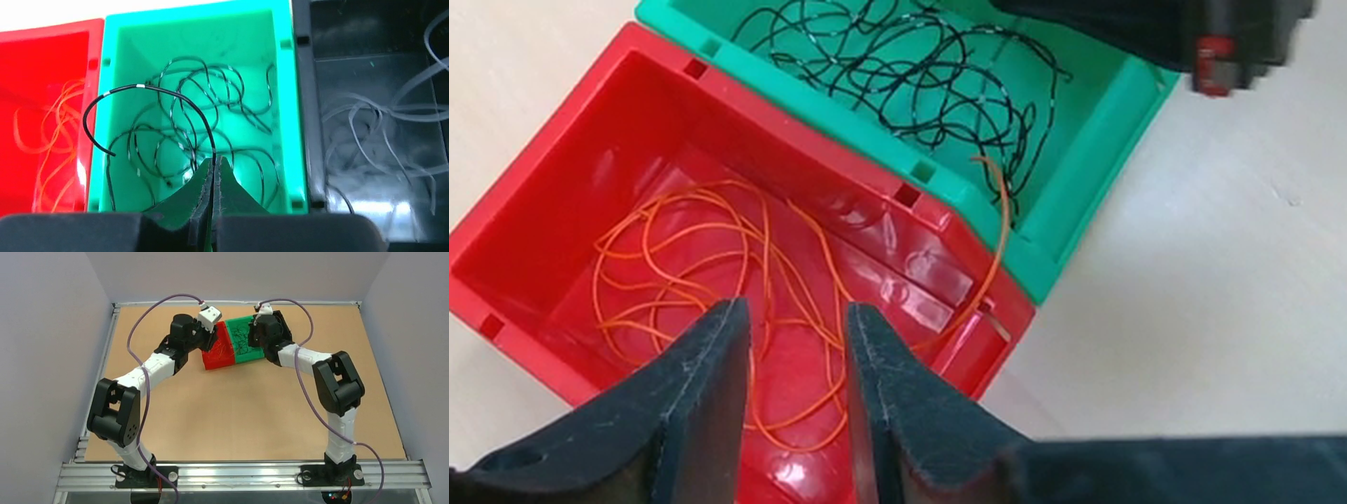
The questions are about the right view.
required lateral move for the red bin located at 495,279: left
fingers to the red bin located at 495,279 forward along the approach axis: 7.6 centimetres
